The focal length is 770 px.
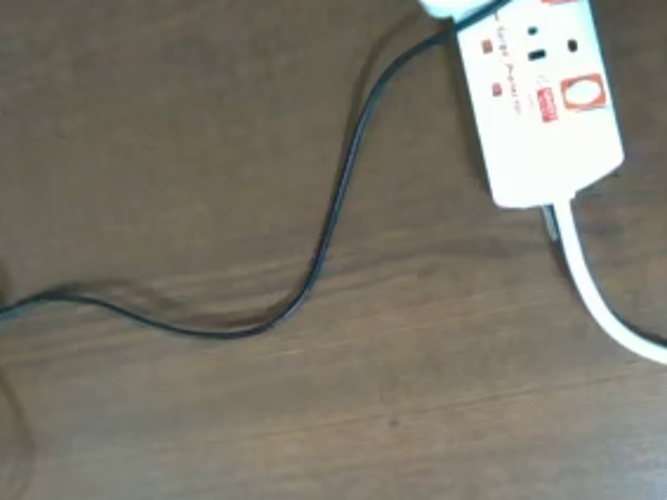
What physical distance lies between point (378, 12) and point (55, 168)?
220 mm

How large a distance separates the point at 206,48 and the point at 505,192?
0.195 m

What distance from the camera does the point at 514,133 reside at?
1.275ft

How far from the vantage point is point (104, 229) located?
0.466 m

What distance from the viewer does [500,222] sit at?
41.6 centimetres

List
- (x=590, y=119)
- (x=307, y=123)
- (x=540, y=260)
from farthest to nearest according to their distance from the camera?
(x=307, y=123)
(x=540, y=260)
(x=590, y=119)

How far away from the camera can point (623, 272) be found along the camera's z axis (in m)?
0.403

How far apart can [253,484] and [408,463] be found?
0.305ft

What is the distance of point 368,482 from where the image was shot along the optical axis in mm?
432

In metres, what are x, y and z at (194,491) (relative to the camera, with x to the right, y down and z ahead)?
(-0.084, 0.145, 0.454)

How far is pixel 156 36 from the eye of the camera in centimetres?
45.8

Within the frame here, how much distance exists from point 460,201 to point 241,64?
15.0cm

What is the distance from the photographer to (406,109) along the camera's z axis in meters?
0.426

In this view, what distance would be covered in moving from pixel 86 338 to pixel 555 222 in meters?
0.286

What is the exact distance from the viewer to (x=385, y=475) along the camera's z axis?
430 mm

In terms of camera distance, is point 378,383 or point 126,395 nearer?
point 378,383

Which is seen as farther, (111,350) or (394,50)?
(111,350)

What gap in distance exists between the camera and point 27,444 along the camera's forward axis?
479mm

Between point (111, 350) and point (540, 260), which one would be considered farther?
point (111, 350)

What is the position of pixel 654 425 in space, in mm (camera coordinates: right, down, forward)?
(165, 91, 400)

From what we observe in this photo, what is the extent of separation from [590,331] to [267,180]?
19.5 centimetres

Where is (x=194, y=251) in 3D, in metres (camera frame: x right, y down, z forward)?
(-0.083, 0.001, 0.453)

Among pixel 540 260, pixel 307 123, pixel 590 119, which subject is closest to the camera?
pixel 590 119
